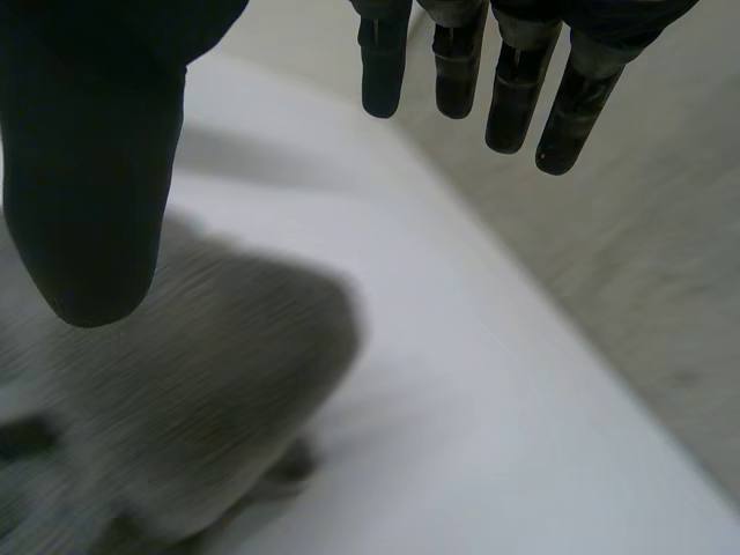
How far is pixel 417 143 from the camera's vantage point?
85.5 centimetres

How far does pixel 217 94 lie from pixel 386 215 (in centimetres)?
27.1

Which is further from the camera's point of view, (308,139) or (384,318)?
(308,139)

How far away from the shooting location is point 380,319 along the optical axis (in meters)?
0.44

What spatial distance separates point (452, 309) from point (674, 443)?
13.65 inches

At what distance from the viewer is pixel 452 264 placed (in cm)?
59.3

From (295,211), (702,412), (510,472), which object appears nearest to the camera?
(510,472)

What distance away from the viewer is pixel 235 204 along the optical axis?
0.44 m

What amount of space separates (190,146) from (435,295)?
1.014 feet

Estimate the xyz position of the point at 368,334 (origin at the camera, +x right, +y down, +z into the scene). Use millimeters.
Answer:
(2, 55, 413)

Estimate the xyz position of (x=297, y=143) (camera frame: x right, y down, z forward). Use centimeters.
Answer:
(-9.0, -17.2, 60.2)

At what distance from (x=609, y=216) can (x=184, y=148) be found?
0.60 m

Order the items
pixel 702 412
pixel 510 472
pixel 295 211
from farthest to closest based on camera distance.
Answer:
pixel 702 412
pixel 295 211
pixel 510 472

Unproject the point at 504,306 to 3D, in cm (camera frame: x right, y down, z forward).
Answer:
(17.8, 4.3, 58.5)

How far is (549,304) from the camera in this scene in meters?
0.66

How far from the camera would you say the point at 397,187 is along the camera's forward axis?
2.190 ft

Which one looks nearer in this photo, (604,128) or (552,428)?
(552,428)

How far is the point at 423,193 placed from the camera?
27.70 inches

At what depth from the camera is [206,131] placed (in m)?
0.51

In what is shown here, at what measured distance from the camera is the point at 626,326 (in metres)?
0.67

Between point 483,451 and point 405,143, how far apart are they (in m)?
0.58

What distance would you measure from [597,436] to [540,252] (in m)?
0.35

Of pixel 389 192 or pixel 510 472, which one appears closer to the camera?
pixel 510 472
